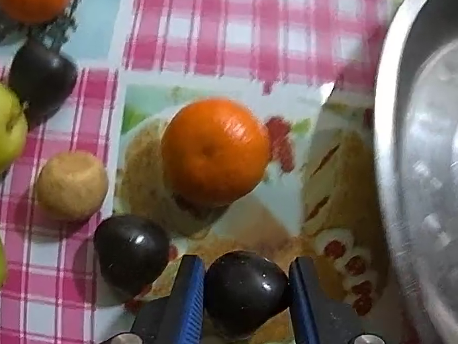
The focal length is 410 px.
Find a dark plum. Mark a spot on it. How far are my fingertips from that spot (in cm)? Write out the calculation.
Where the fingertips would meet: at (240, 265), depth ≈ 13.1 cm
Dark plum: at (245, 300), depth ≈ 10.8 cm
Ahead = object depth - fingertip depth = 10.8 - 13.1 = -2.3 cm
Right of the fingertips ≈ 0.1 cm
Down from the fingertips ≈ 0.4 cm
Distance = √(ahead² + right² + down²) = √((-2.3)² + 0.1² + 0.4²) = 2.3 cm
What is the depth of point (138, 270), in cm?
13.0
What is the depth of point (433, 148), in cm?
17.6
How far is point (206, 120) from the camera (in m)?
0.13
